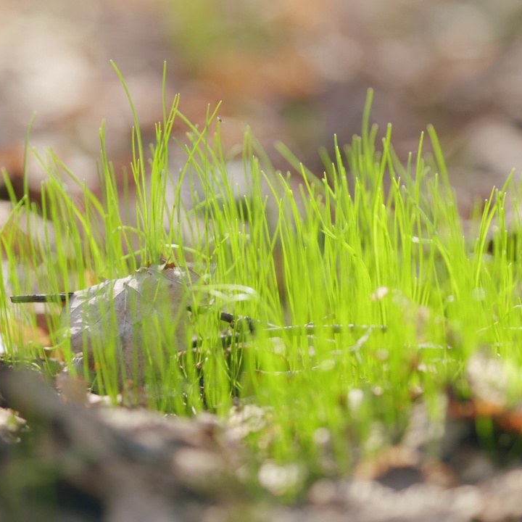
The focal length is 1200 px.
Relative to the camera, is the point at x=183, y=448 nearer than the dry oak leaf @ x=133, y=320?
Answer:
yep
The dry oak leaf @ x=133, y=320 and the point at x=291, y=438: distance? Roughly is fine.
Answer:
~8 centimeters
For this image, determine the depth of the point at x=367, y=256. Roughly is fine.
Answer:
~40 centimeters
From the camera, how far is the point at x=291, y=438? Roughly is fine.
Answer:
~36 centimeters
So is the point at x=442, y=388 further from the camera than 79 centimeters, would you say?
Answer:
nope
